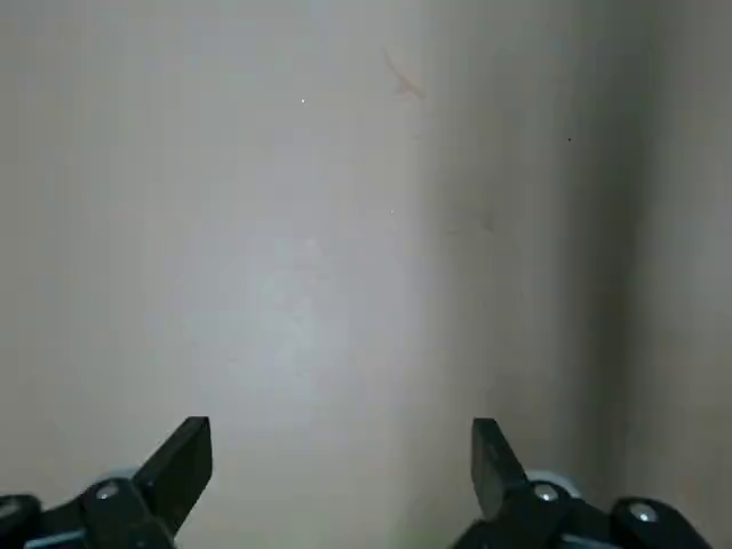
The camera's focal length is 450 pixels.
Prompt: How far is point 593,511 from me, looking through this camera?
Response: Roughly 9.8 cm.

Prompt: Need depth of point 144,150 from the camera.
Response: Roughly 56.0 cm.

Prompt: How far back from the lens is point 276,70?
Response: Roughly 54.1 cm.

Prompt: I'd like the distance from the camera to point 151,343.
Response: Roughly 60.4 cm.

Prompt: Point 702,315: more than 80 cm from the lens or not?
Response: Nope.

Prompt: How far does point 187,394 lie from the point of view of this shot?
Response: Roughly 61.5 cm.

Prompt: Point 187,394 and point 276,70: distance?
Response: Roughly 44.5 cm.

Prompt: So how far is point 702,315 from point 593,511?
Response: Roughly 61.7 cm.

